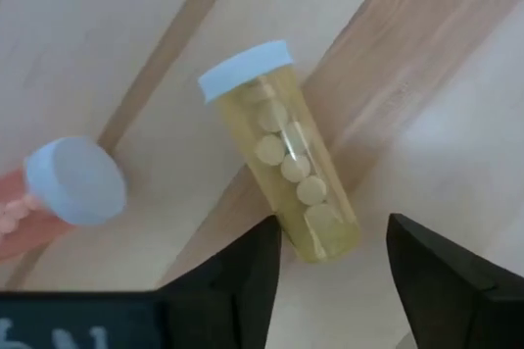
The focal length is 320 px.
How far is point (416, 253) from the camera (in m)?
0.081
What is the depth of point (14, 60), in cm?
9.8
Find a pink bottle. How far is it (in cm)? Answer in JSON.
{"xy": [12, 217], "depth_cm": 10.1}
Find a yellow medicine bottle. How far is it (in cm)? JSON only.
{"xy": [281, 152], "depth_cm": 8.7}
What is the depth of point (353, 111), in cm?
10.5
